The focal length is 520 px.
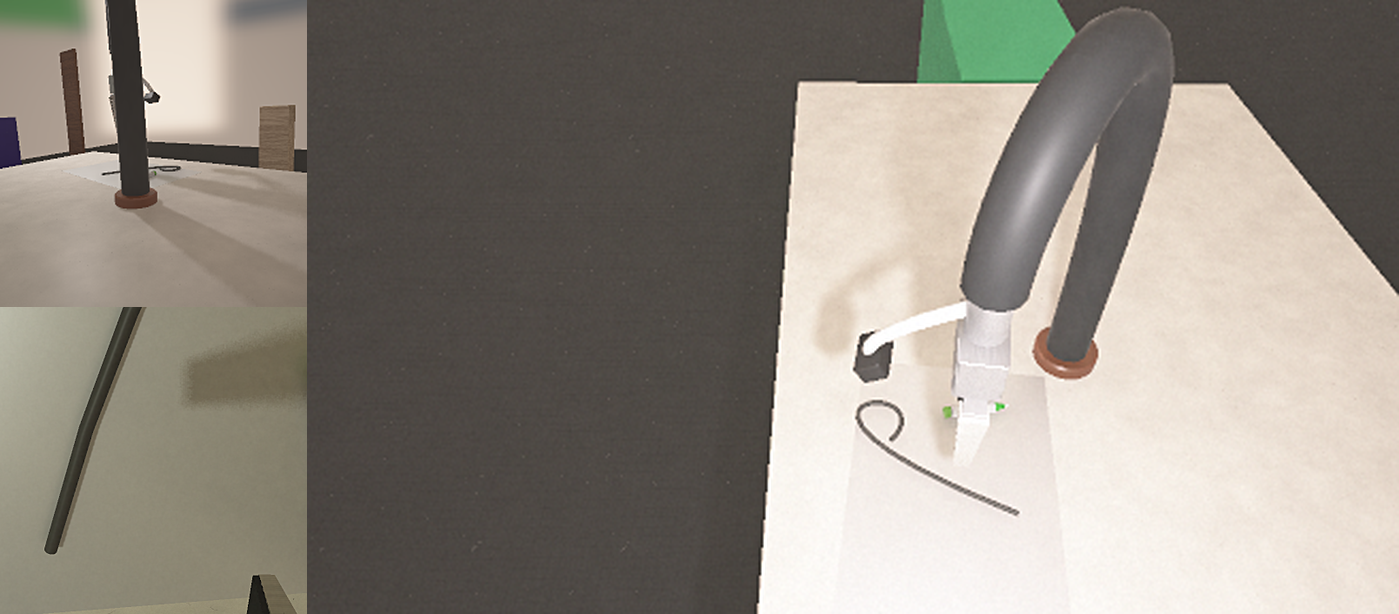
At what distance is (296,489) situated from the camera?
10.54 inches

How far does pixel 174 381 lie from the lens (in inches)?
9.08

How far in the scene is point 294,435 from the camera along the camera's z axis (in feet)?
0.82

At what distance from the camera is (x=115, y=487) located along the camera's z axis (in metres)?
0.26
